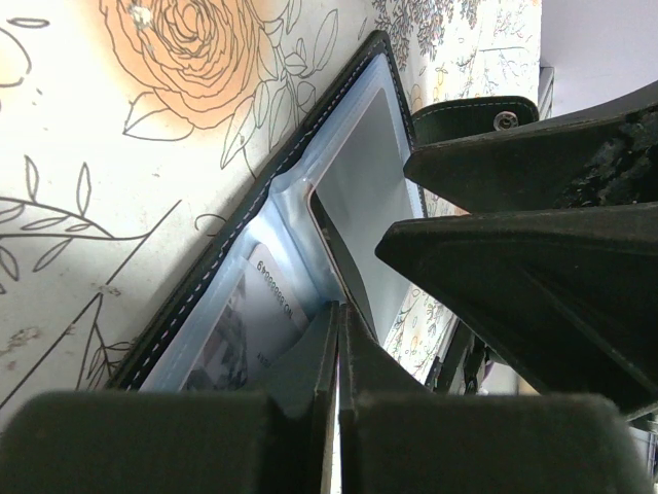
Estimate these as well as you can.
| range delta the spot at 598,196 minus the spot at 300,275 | 0.028 meters |
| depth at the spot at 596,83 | 0.475 meters |
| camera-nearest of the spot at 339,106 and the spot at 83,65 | the spot at 83,65 |
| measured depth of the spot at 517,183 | 0.159 meters |
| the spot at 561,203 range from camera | 0.159 meters |
